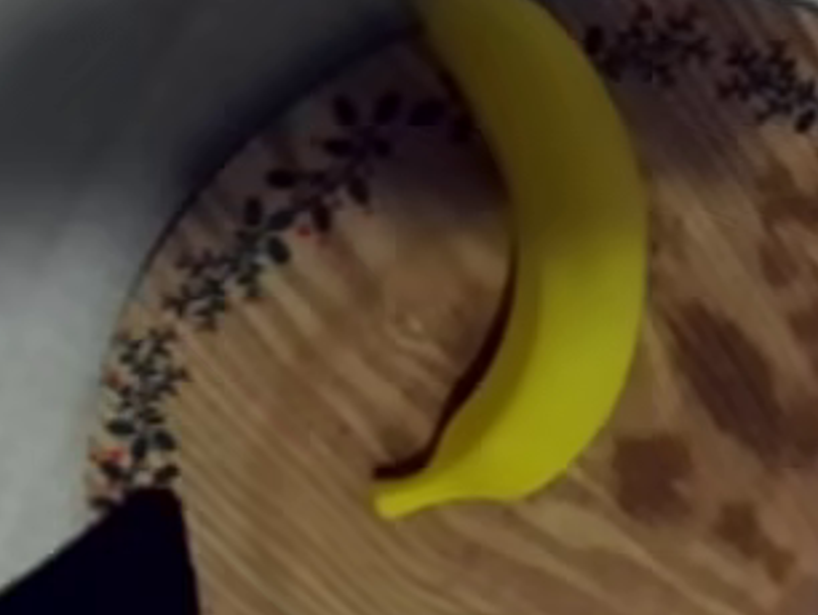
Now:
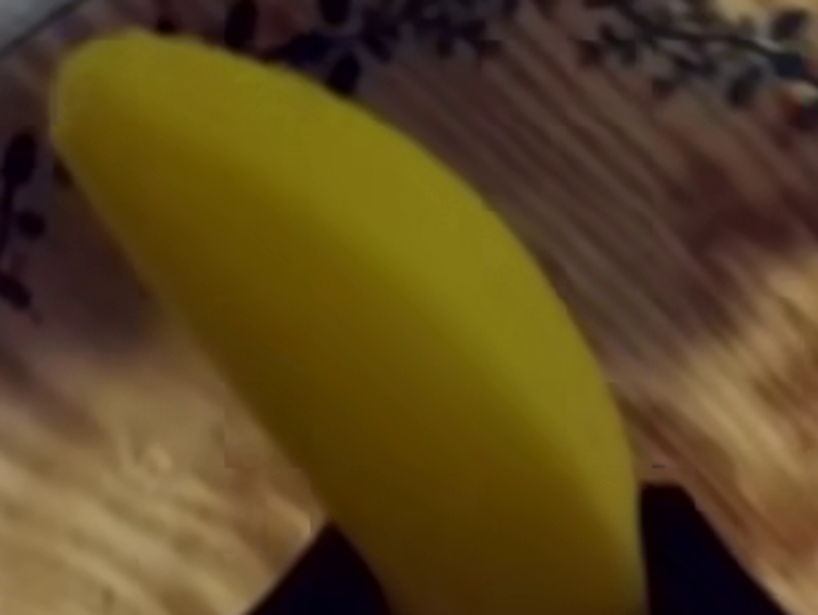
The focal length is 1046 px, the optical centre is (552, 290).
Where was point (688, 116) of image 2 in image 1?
[772, 135]
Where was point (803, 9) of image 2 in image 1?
out of view
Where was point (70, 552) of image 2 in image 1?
[331, 390]
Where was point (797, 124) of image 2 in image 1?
out of view
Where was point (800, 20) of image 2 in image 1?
out of view
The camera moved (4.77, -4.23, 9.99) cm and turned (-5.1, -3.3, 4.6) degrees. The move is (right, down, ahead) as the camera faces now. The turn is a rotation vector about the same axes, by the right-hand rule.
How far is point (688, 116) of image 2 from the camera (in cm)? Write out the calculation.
Match in image 1: (772, 135)
Lens distortion: small
Without the rotation = (772, 135) rotated by (5.1, 3.3, -4.6) degrees = (823, 15)
Parallax in x = 823 - 688 = 135 px
Pixels from centre = 823 - 552 = 271 px
Depth = (focal length · move right - pixels from centre · move ahead) / parallax = (1046 · 4.77 - 271 · 9.99) / 135 = (4989.42 - 2707.29) / 135 = 2282.13 / 135 = 16.9 cm
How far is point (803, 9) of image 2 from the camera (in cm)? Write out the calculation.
Match in image 1: out of view, so can't triangulate
Depth by eye ≈ 15.3 cm
